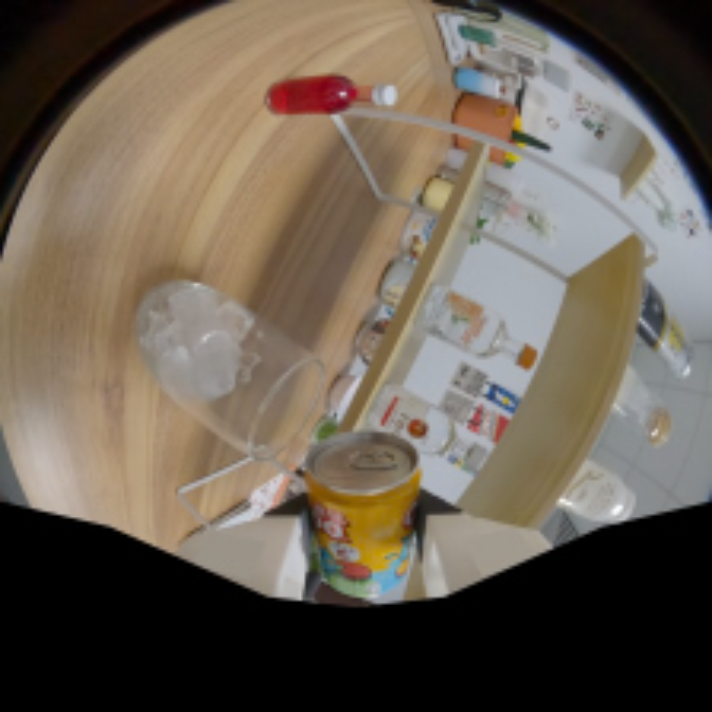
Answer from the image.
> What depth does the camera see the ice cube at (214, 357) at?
11.9 centimetres
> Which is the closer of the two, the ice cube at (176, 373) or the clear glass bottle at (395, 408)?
the ice cube
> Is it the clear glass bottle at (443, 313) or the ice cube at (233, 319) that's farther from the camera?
the clear glass bottle
